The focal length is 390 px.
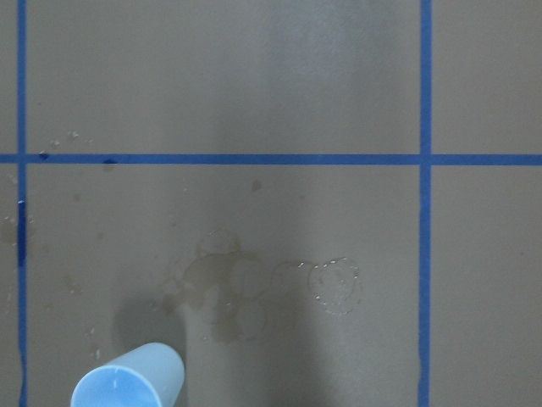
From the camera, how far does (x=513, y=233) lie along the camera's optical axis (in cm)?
34.6

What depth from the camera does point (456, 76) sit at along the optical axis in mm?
350

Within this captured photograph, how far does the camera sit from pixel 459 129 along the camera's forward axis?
13.80 inches

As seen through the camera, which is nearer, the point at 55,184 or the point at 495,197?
the point at 495,197

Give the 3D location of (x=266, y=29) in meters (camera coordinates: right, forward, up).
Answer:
(-0.005, 0.370, 0.164)

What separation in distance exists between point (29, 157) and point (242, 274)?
25.1 centimetres

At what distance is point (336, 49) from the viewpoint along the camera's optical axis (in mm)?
363

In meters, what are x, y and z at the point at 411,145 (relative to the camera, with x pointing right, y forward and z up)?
(0.127, 0.356, 0.052)

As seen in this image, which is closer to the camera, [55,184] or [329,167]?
[329,167]

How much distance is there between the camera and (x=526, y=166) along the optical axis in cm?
34.4

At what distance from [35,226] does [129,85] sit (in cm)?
17.5

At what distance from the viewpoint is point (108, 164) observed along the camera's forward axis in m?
0.391

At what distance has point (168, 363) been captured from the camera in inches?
13.87

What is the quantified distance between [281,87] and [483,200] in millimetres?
210

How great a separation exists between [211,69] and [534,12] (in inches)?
11.61

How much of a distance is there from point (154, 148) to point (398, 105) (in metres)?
0.235

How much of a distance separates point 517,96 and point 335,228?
0.198m

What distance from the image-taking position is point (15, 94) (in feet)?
1.320

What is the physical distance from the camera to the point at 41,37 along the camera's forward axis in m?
0.398

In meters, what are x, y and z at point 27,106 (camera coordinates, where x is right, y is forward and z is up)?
(-0.251, 0.401, 0.098)

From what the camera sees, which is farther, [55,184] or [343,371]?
[55,184]
